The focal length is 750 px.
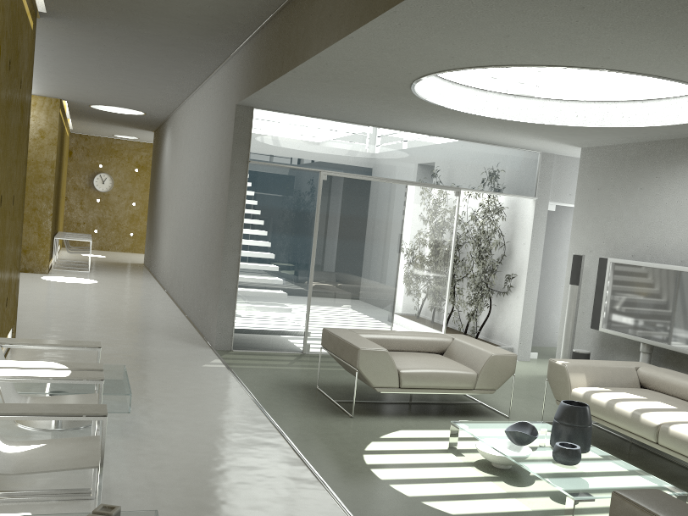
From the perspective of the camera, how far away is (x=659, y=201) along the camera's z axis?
742 centimetres

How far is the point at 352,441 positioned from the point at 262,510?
151 centimetres

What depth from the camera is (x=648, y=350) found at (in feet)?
23.4

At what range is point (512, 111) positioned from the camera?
721 cm

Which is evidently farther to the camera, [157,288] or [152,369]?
[157,288]

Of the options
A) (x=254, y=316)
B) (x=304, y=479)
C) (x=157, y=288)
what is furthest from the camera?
(x=157, y=288)

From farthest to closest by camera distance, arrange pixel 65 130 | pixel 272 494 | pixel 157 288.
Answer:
pixel 65 130, pixel 157 288, pixel 272 494

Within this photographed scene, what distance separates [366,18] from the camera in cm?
438

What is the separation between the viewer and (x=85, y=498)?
3891 millimetres

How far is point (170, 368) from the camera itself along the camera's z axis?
285 inches

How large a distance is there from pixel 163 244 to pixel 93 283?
5.34 ft

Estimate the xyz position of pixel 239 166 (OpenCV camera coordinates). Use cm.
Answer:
(-114, -100, 832)

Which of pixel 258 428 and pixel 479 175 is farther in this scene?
pixel 479 175

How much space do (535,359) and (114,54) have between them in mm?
6600

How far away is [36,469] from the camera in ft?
10.7

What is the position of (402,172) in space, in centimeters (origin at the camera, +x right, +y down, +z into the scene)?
(70, -101, 893)

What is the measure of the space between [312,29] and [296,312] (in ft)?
12.8

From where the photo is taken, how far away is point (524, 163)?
372 inches

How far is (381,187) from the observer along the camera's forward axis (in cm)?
882

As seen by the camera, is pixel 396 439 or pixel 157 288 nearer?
pixel 396 439

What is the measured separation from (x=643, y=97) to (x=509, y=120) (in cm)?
124

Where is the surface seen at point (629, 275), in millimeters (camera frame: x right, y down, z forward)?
(2857, 178, 7424)

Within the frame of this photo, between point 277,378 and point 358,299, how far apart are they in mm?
1927
